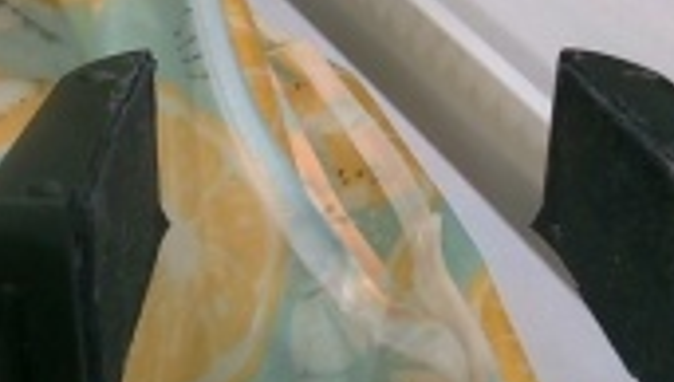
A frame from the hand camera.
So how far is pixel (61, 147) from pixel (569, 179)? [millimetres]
57 mm
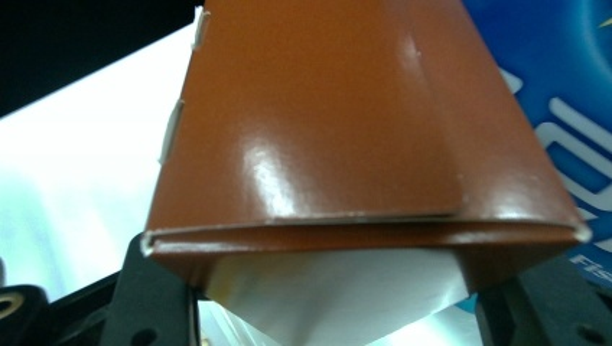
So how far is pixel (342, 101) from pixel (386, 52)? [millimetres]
16 mm
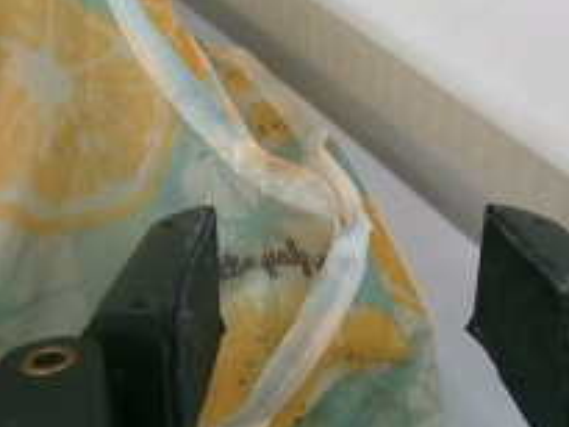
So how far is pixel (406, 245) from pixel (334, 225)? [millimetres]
56 mm
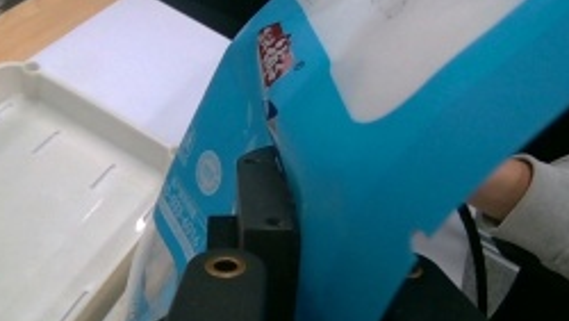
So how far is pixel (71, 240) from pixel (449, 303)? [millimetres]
376 mm
